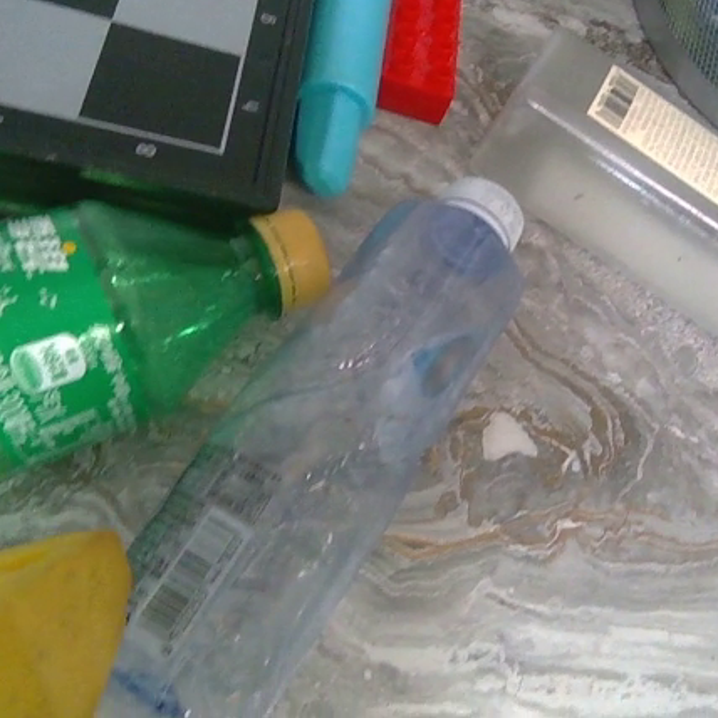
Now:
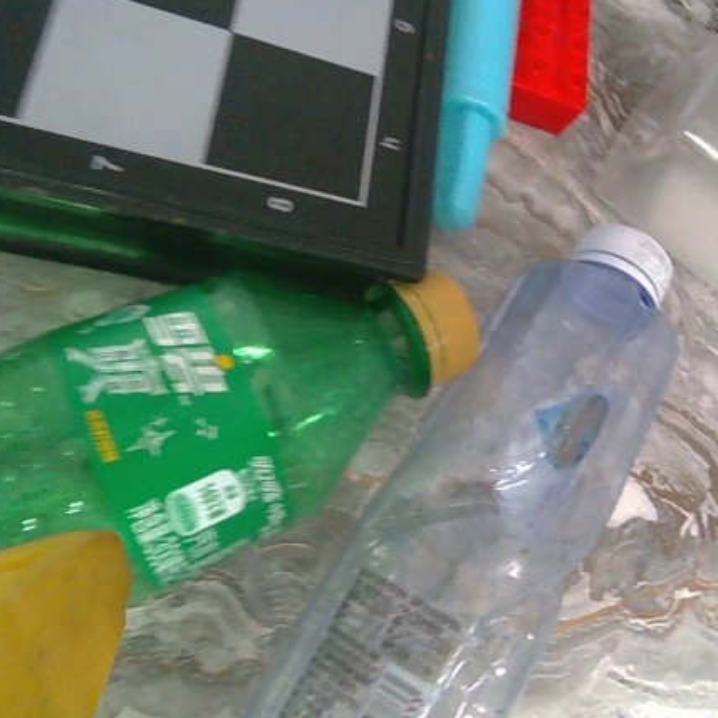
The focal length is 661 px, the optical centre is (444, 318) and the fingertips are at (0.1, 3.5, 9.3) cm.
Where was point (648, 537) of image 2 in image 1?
[528, 471]
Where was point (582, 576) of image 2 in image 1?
[459, 503]
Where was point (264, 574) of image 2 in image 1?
[140, 489]
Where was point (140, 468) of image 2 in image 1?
out of view
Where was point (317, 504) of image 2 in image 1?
[168, 391]
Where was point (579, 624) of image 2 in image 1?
[456, 548]
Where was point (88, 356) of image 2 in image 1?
out of view
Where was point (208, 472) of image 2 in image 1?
[49, 334]
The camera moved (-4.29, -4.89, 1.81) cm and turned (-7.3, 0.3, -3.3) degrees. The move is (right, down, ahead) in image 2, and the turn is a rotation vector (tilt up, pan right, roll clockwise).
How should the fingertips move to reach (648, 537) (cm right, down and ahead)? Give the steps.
Match in image 1: (528, 471)
Lens distortion: small
Without the rotation = (528, 471) rotated by (7.3, -0.3, 3.3) degrees = (516, 389)
Disparity in y = 389 - 537 = -148 px
Pixels from centre = 389 - 318 = 71 px
Depth = (focal length * move down - pixels from centre * move ahead) / disparity = (661 * (-4.89) - 71 * 1.81) / (-148) = (-3232.29 - 128.51) / (-148) = -3360.8 / (-148) = 22.7 cm
Right of the camera = (x - centre x) * depth / focal length = (648 - 444) * 22.7 / 661 = 7.0 cm
Down from the camera = (y - centre y) * depth / focal length = (537 - 318) * 22.7 / 661 = 7.5 cm
From the fingertips = (right, down, depth) - fingertips = (7.0, 7.5, 22.7) - (0.1, 3.5, 9.3) = (6.9, 4.0, 13.4) cm
If I closed now, would that point be between the fingertips? no
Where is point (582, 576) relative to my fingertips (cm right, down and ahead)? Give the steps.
Match in image 1: (459, 503)
Lens distortion: small
Without the rotation = (459, 503) rotated by (7.3, -0.3, 3.3) degrees = (447, 415)
Disparity in y = 415 - 576 = -161 px
Pixels from centre = 415 - 318 = 97 px
Depth = (focal length * move down - pixels from centre * move ahead) / disparity = (661 * (-4.89) - 97 * 1.81) / (-161) = (-3232.29 - 175.57) / (-161) = -3407.86 / (-161) = 21.2 cm
Right of the camera = (x - centre x) * depth / focal length = (582 - 444) * 21.2 / 661 = 4.4 cm
Down from the camera = (y - centre y) * depth / focal length = (576 - 318) * 21.2 / 661 = 8.3 cm
From the fingertips = (right, down, depth) - fingertips = (4.4, 8.3, 21.2) - (0.1, 3.5, 9.3) = (4.3, 4.8, 11.9) cm
If I closed now, would that point be between the fingertips? no
